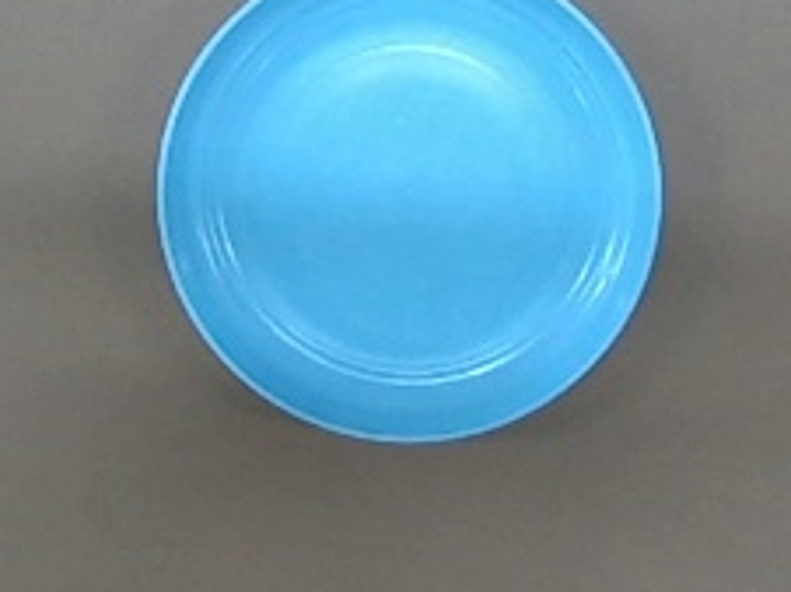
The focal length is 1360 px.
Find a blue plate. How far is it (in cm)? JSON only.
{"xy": [407, 173], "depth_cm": 54.9}
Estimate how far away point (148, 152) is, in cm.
55.6
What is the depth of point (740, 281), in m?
0.561
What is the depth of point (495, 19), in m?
0.536
